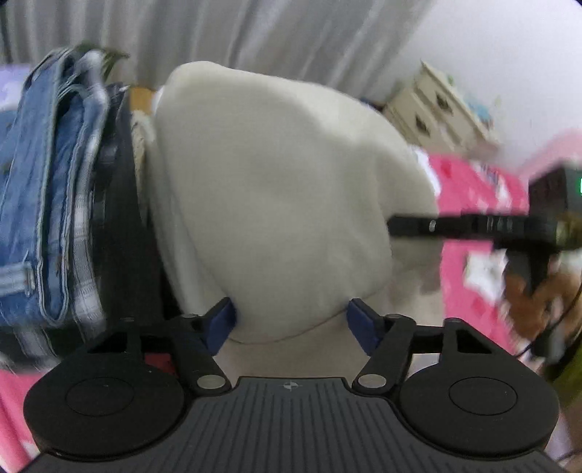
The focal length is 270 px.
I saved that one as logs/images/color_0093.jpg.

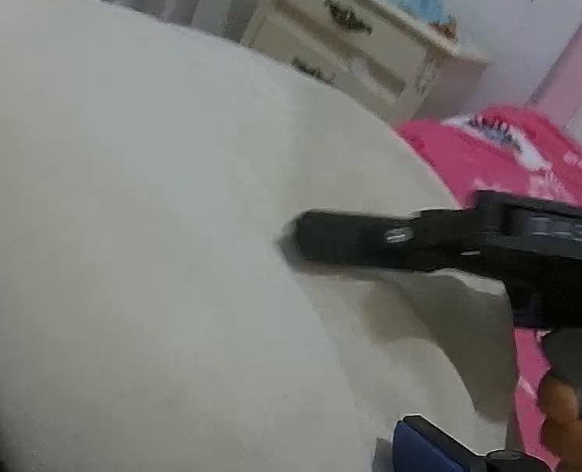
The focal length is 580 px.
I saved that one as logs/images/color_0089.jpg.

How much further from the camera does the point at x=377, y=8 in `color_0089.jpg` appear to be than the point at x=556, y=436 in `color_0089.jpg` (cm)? Approx. 109.2 centimetres.
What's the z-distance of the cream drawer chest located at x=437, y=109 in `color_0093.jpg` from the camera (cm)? Approx. 112.3 centimetres.
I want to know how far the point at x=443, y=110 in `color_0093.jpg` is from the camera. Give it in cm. Approx. 109.1 centimetres.
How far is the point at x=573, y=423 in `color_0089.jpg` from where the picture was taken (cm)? Approx. 21.8 centimetres.
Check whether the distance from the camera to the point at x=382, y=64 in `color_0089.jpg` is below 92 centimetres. No.
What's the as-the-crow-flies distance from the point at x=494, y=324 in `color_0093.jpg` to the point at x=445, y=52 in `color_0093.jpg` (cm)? Approx. 139.6 centimetres.
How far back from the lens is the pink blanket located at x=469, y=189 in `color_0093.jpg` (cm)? Approx. 63.0 centimetres.
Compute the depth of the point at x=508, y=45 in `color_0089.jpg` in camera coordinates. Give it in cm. Approx. 150.0 centimetres.
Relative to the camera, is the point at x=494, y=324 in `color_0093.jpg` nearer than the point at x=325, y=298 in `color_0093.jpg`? No.
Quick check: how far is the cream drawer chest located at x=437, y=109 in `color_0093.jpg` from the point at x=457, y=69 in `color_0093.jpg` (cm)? Approx. 37.1 centimetres.
